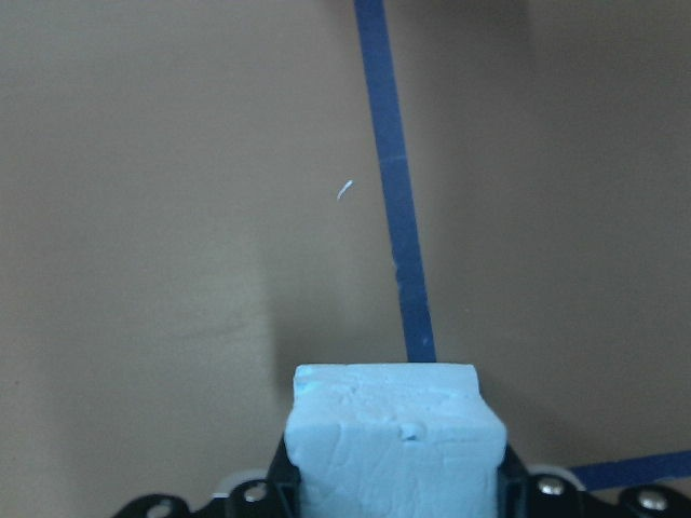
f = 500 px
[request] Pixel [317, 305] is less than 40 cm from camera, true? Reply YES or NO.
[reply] YES.
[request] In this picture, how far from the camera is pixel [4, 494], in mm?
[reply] Approx. 186 mm.
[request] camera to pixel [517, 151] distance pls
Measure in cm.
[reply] Approx. 17.3 cm.
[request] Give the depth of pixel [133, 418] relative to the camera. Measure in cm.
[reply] Approx. 18.2 cm.
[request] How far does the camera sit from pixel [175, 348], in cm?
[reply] Approx. 18.0 cm.
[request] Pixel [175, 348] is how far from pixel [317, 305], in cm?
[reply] Approx. 5.4 cm.
